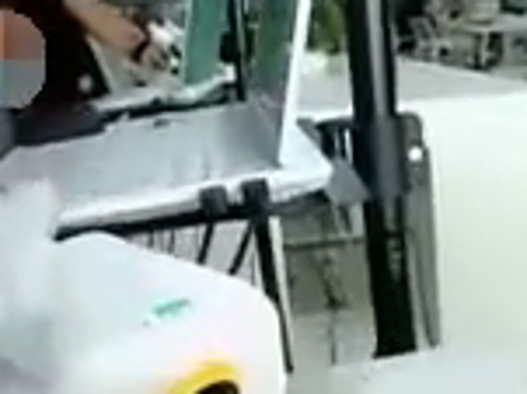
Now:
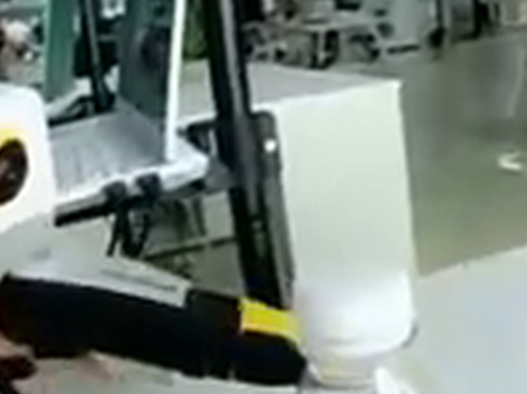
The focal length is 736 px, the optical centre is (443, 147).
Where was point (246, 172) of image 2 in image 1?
[384, 182]
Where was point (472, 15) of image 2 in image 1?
out of view
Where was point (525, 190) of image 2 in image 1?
out of view
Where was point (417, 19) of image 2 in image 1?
out of view
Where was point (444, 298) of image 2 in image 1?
out of view
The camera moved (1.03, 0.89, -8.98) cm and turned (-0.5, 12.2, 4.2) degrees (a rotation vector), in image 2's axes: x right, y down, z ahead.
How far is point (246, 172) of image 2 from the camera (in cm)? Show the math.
Same point in image 1: (384, 182)
Lens distortion: too large to triangulate
Estimated depth ≈ 64.1 cm
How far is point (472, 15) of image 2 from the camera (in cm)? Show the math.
Same point in image 1: out of view, so can't triangulate
Estimated depth ≈ 516.2 cm
